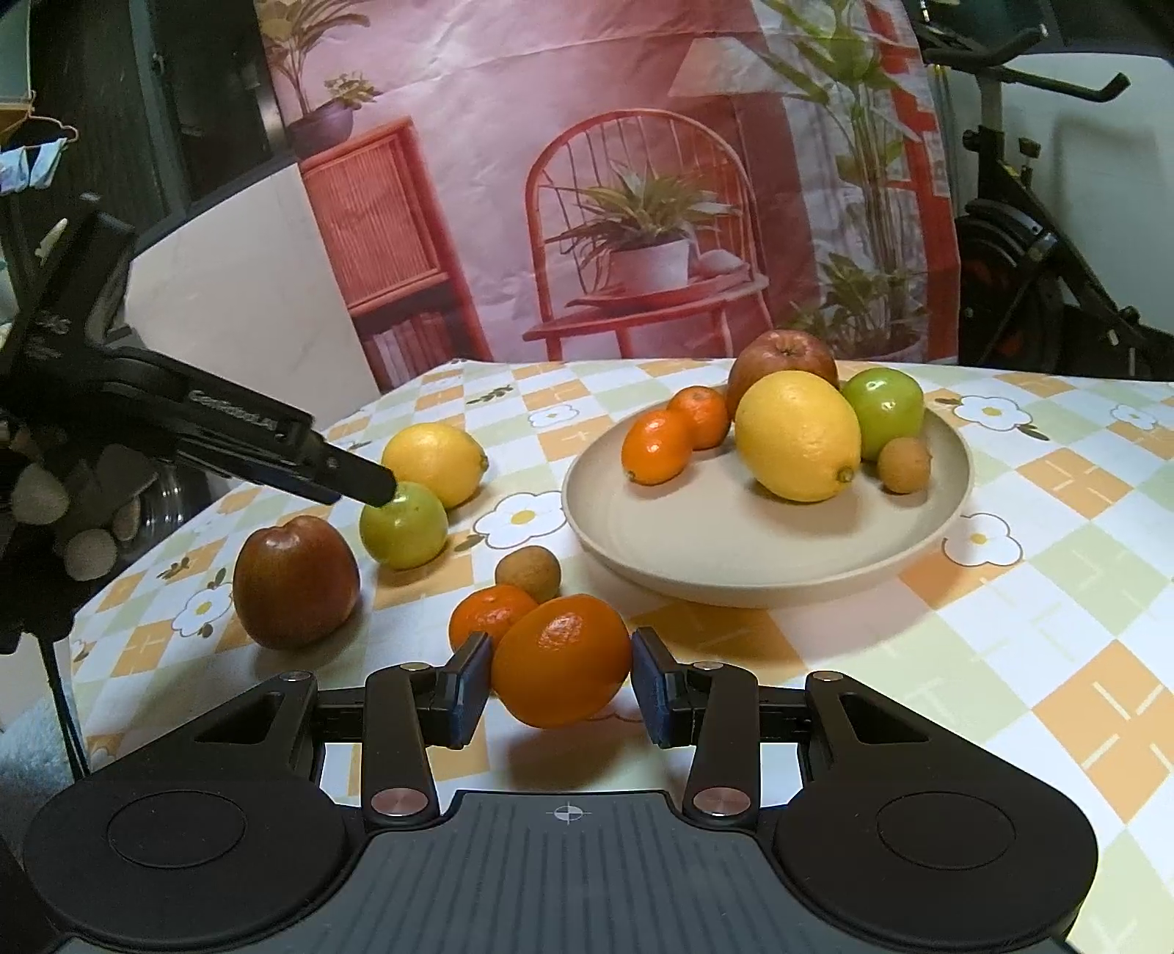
Would the claim that the apple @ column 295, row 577 is larger than the small brown fruit @ column 902, row 465 be incorrect for the real objects? No.
Should the robot plan a wider path for the apple than for the small brown fruit @ column 902, row 465? Yes.
Scanning this image right to left, as in Arabic, would you reach the small brown fruit @ column 902, row 465 after or before the centre? Before.
Which half of the photo would you search to find the apple, right or left? Left.
Suppose a straight sweep across the picture passes the small brown fruit @ column 902, row 465 and then the apple. Does it end on the right or left side? Left.
